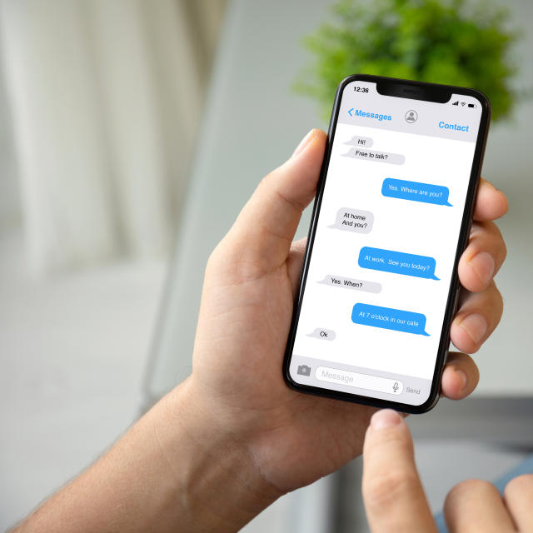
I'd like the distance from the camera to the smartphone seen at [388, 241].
21.5 inches
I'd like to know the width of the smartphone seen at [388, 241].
2.8 inches
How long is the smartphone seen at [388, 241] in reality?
5.9 inches
